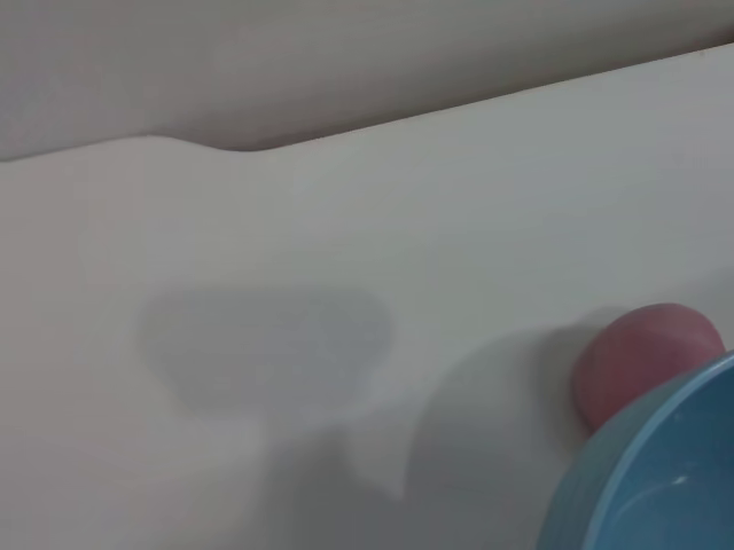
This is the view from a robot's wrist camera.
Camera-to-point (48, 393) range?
27.3 centimeters
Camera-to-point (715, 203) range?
35.9 centimeters
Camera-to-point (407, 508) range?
26.9 centimeters
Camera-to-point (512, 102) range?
37.4 centimeters
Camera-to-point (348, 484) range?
27.0 centimeters
